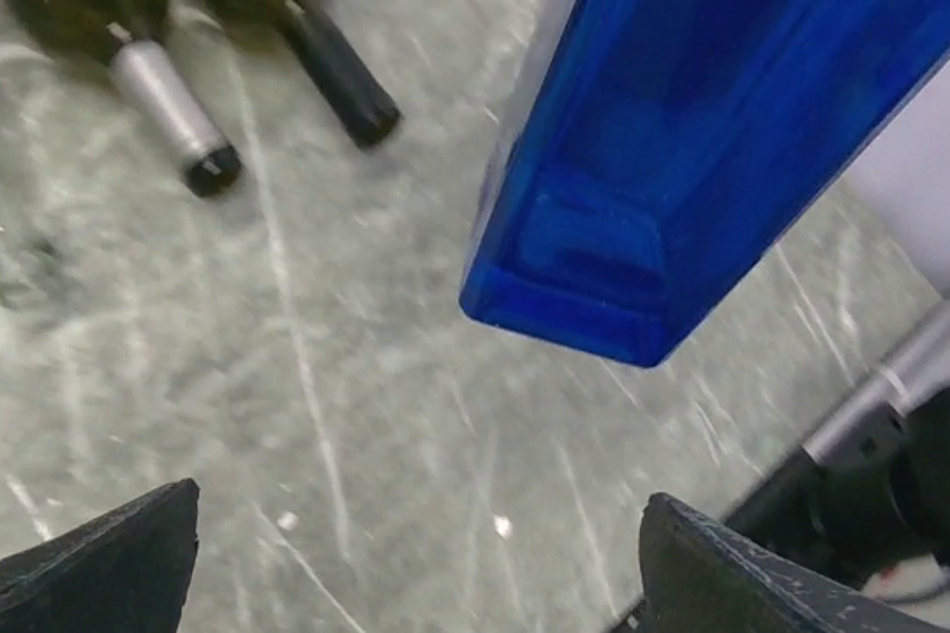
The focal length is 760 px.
Question: Distance the end effector must still advance to draw even with the wine bottle @ [94, 22]?
Answer: around 27.2 cm

Question: What's the lateral misalignment of the wine bottle @ [94, 22] relative to the jaws?
Answer: 15.7 cm left

